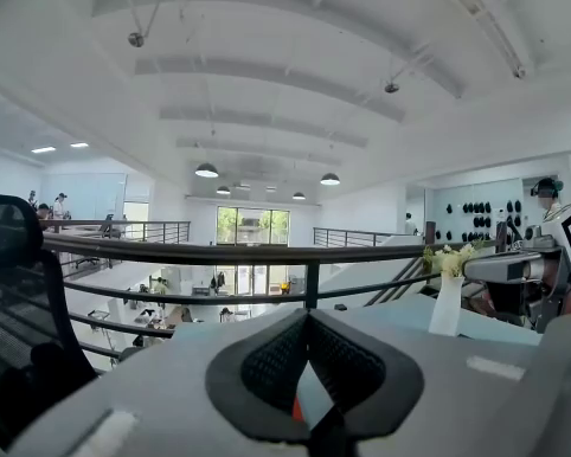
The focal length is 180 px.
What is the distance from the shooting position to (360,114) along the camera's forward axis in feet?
11.501

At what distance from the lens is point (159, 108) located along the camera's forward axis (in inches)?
135.56

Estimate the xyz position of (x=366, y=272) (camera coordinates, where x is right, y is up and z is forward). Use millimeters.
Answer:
(1235, -692, 2530)

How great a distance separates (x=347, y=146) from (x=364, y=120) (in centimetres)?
115.6

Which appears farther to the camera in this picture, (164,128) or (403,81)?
(164,128)

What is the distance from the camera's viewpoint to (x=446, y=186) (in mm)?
4003

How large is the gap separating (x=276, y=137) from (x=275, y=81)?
6.723ft

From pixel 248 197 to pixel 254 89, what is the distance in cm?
399.1

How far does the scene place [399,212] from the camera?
13.056ft

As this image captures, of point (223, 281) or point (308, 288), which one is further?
point (223, 281)

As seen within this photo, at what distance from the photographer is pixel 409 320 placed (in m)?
0.590

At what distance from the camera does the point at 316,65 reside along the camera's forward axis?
2371 mm

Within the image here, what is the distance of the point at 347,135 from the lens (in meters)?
4.535

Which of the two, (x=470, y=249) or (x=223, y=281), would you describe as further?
(x=223, y=281)

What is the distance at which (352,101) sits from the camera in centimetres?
302.9

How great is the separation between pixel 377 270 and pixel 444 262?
7.863 feet

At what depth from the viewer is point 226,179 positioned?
6.443 m

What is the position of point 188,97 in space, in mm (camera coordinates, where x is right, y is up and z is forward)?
(-2191, 2848, 3204)

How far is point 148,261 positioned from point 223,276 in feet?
22.297

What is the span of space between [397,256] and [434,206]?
5317mm

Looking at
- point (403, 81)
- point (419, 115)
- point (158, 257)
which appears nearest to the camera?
point (158, 257)

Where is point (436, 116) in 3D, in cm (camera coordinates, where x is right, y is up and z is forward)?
(319.9, 244.2, 266.6)

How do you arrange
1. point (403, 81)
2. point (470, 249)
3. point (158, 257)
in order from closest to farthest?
1. point (470, 249)
2. point (158, 257)
3. point (403, 81)
